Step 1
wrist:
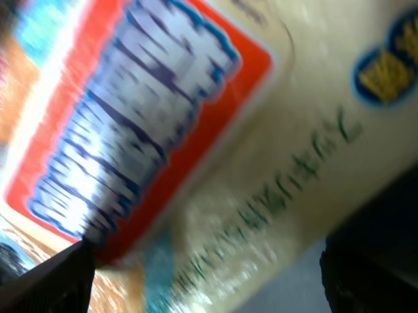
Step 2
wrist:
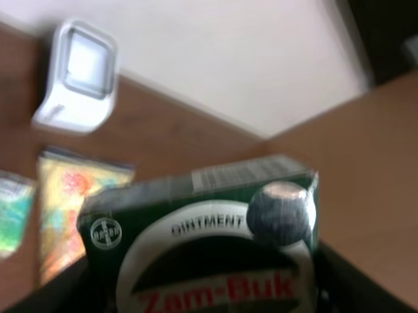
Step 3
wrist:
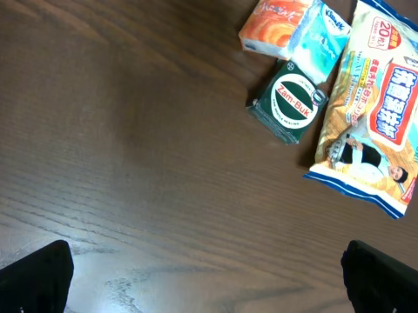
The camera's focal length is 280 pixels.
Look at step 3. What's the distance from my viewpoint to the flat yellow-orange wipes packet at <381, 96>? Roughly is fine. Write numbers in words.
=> Three hundred four millimetres.
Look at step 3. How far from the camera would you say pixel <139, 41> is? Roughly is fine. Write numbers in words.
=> Two hundred sixty-eight millimetres.
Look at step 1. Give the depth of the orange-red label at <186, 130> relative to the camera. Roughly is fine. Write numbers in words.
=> Seventy-one millimetres.
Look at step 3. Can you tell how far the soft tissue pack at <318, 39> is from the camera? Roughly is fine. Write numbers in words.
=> Two hundred eighty-nine millimetres.
